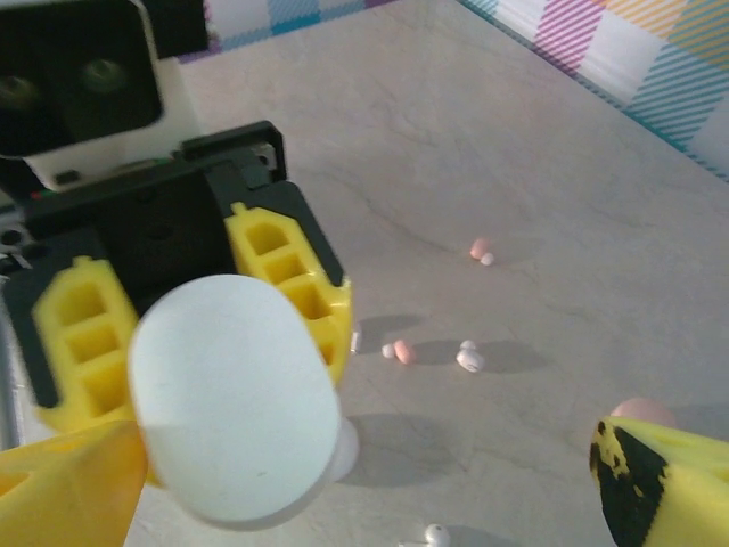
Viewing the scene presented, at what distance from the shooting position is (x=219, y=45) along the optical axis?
2.265ft

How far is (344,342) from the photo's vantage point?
123 mm

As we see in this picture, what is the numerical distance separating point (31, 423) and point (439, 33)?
687 millimetres

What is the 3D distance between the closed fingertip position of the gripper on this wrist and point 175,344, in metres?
0.047

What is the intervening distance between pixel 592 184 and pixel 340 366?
463 millimetres

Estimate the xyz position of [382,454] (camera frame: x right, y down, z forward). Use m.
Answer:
(0.017, 0.132, 0.330)

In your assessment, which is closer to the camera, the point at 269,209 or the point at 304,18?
the point at 269,209

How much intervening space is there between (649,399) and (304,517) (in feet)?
0.862

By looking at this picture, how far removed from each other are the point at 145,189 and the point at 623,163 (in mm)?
524

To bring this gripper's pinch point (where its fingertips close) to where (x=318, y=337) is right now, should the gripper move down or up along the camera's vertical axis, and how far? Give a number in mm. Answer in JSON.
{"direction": "up", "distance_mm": 18}

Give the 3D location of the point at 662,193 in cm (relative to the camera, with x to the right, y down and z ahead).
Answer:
(32.5, -8.8, 47.5)

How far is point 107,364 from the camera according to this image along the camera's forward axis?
0.108 metres

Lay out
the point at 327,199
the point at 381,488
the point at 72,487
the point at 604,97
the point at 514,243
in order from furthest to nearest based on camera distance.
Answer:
the point at 604,97, the point at 327,199, the point at 514,243, the point at 381,488, the point at 72,487

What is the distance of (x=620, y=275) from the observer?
415 millimetres

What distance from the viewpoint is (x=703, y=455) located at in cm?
7.2

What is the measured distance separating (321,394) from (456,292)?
326 mm

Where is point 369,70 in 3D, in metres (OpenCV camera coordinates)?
(0.014, -0.282, 0.613)

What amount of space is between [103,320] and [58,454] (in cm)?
4.3

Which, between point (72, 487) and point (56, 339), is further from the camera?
point (56, 339)

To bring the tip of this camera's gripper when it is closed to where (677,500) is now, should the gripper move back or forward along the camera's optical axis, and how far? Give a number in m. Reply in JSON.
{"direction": "back", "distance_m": 0.024}

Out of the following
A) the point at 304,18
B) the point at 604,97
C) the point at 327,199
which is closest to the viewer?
the point at 327,199

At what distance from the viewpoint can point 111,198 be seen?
13.5cm

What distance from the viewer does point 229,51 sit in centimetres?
64.6

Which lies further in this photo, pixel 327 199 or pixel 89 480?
pixel 327 199

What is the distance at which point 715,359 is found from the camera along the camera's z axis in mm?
367

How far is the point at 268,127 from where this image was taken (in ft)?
0.532

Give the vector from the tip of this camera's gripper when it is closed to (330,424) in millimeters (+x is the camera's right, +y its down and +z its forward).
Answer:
(-7, -4, 0)
